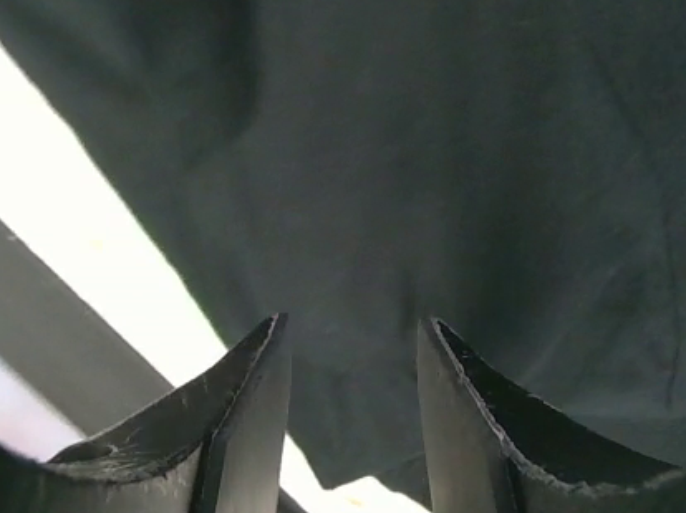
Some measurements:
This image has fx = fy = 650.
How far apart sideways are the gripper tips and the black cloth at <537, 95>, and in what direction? right: 4.5 centimeters
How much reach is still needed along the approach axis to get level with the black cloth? 5.0 centimeters
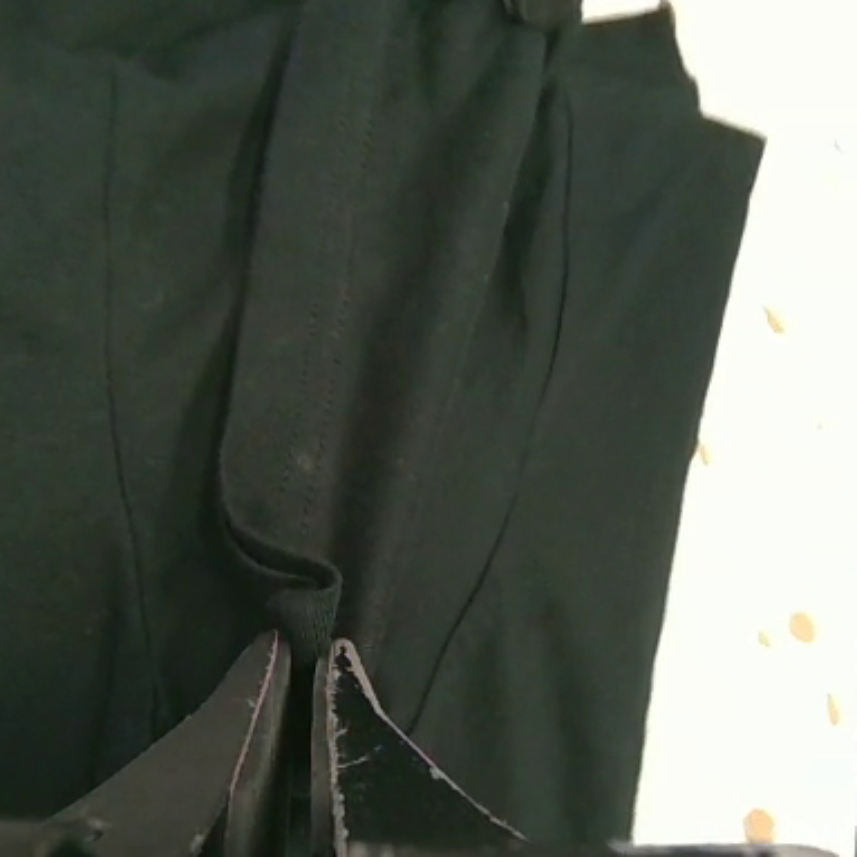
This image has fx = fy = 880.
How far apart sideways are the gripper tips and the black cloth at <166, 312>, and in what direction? left: 3.6 centimeters
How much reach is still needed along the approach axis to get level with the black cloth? 9.5 centimeters
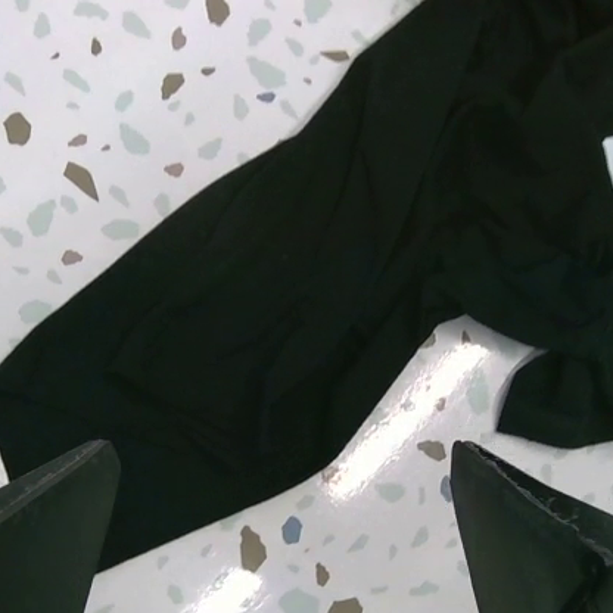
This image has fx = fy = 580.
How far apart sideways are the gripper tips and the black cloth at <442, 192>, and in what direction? right: 8.8 centimeters
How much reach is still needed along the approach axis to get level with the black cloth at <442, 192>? 22.4 centimeters
